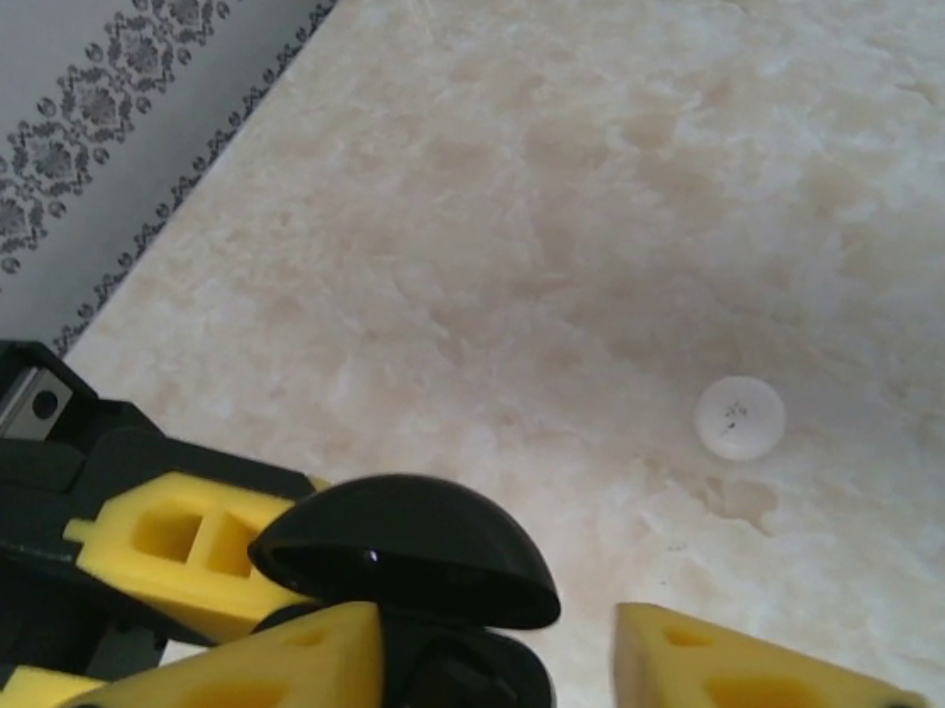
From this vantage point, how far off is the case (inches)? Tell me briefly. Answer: Close to 3.7 in.
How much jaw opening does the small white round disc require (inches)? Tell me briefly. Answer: Probably around 1.9 in.
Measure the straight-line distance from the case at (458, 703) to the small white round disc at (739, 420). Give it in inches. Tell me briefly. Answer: That's roughly 12.2 in.
